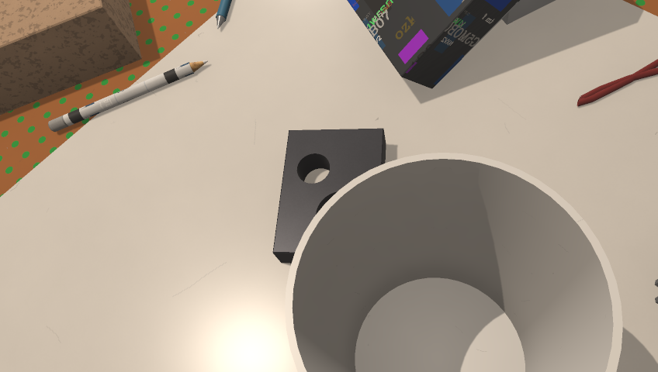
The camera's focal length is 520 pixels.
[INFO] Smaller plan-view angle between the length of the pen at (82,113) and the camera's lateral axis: 21°
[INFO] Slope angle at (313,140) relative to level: 0°
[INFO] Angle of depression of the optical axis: 63°
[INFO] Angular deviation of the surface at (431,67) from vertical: 0°
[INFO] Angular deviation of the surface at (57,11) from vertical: 90°
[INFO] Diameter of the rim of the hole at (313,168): 0.018 m
